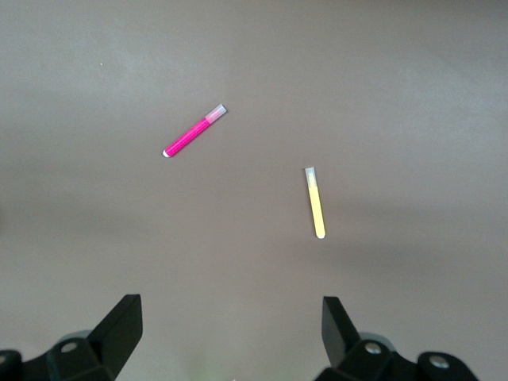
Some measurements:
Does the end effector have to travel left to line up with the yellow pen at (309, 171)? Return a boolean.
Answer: false
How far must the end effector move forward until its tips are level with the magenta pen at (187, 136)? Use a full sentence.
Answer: Moving straight along its axis, the tool tip reaches the level of the magenta pen at (187, 136) after 381 mm.
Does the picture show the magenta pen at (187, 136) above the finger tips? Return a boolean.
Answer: True.
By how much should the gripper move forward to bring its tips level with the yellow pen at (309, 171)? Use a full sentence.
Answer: Depth-wise, along the approach, the yellow pen at (309, 171) lies in front of the fingers by 388 mm.
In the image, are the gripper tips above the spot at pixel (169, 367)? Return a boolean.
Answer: True.
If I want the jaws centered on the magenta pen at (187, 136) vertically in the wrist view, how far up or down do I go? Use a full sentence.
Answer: In the end effector frame, the vertical misalignment between the approach axis and the magenta pen at (187, 136) is 111 mm up.
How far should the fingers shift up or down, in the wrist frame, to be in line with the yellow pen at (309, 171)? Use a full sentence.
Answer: In gripper coordinates, the vertical delta from the gripper's pointing axis to the yellow pen at (309, 171) is 52 mm up.
